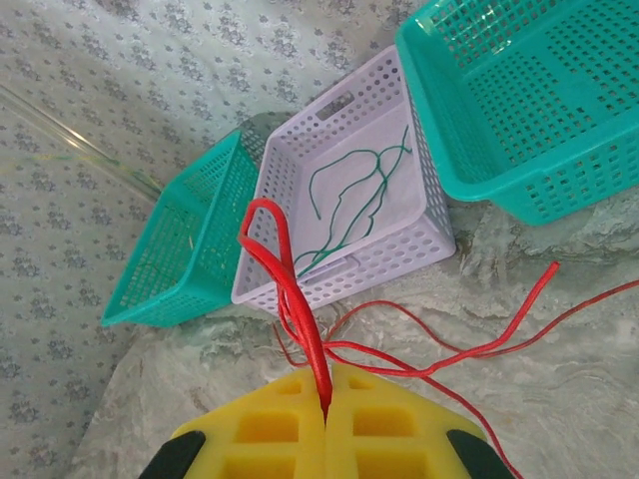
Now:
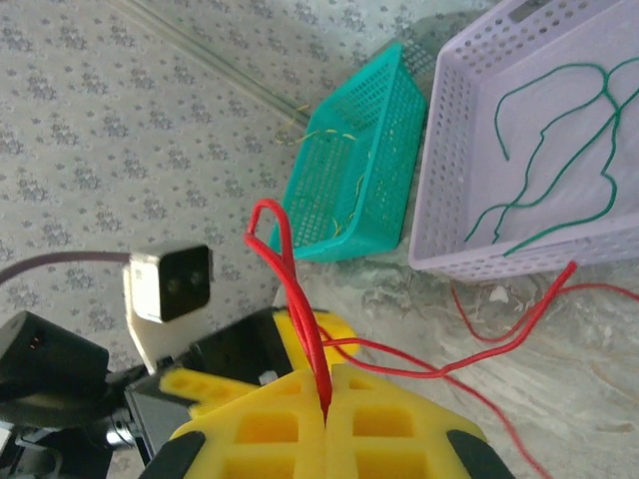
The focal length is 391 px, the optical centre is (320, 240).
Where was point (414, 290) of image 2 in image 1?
[246, 336]
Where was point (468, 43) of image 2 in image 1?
[290, 132]
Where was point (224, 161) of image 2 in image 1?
[65, 230]
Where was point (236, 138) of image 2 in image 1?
[82, 208]
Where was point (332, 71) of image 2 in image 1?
[185, 152]
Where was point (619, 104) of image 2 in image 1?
[386, 175]
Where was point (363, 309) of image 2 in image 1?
[201, 364]
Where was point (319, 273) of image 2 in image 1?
[162, 339]
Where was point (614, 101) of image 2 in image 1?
[383, 173]
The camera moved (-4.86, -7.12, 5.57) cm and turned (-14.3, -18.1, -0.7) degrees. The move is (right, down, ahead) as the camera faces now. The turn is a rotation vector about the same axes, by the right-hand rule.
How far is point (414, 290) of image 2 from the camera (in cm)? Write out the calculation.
Match in image 1: (246, 336)
Lens distortion: small
Corrected for the turn = (246, 336) rotated by (14.3, 18.1, 0.7) degrees = (371, 235)
Parallax in y = 235 − 290 = -55 px
Pixels from centre = 235 − 240 = -5 px
Depth = (focal length × move down − pixels from centre × move ahead) / parallax = (391 × (-7.12) − (-5) × 5.57) / (-55) = (-2783.92 − (-27.85)) / (-55) = -2756.07 / (-55) = 50.1 cm
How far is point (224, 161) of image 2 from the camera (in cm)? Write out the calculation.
Match in image 1: (65, 230)
Lens distortion: small
Corrected for the turn = (65, 230) rotated by (14.3, 18.1, 0.7) degrees = (211, 135)
Parallax in y = 135 − 161 = -26 px
Pixels from centre = 135 − 240 = -105 px
Depth = (focal length × move down − pixels from centre × move ahead) / parallax = (391 × (-7.12) − (-105) × 5.57) / (-26) = (-2783.92 − (-584.85)) / (-26) = -2199.07 / (-26) = 84.6 cm
